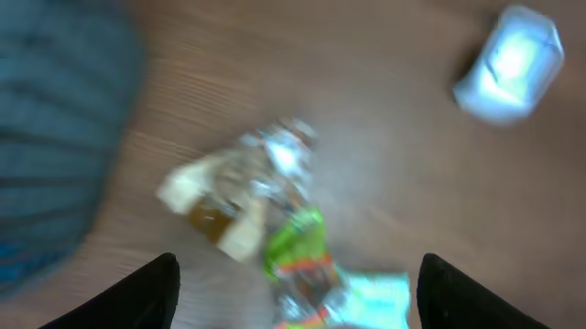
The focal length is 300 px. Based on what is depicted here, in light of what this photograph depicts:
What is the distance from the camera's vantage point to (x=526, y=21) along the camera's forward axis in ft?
1.394

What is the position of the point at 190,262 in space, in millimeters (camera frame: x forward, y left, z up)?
(438, 153, -144)

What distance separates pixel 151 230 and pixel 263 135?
0.218 m

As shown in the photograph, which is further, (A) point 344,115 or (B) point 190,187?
(A) point 344,115

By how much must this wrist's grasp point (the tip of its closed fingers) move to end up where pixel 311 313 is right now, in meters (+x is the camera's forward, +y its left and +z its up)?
(0.298, -0.024, -0.164)

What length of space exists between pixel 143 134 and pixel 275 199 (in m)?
0.220

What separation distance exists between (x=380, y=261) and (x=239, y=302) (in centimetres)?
22.5

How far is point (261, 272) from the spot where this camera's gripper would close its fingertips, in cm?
37.8

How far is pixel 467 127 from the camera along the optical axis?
500mm

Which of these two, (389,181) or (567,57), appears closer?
(389,181)

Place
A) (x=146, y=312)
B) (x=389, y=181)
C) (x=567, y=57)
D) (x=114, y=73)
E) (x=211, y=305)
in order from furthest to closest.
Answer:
(x=567, y=57) → (x=389, y=181) → (x=211, y=305) → (x=114, y=73) → (x=146, y=312)

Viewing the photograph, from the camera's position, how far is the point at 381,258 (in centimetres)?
46.8

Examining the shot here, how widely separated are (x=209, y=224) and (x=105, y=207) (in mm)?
156

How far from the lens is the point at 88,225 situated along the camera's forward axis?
16.50 inches

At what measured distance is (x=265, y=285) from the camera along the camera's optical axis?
17.59 inches

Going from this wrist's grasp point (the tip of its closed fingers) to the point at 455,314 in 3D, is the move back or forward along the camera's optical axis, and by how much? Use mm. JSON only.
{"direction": "back", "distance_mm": 30}

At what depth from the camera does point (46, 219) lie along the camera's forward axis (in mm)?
322

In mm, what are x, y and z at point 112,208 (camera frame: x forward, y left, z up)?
(431, 266, -64)

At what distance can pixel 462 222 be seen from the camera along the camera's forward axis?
486 millimetres

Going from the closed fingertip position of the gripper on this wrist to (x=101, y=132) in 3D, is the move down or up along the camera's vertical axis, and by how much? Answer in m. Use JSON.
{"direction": "up", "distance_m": 0.076}

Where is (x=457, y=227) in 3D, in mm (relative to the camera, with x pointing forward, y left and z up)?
(485, -268, -101)

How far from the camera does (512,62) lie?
43.5 centimetres

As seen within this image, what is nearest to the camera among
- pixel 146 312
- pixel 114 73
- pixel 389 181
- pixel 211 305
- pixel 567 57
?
pixel 146 312

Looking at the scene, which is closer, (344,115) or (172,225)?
(172,225)

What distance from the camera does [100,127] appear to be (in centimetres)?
36.7

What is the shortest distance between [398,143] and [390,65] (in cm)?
13.1

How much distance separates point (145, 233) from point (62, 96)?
0.220 metres
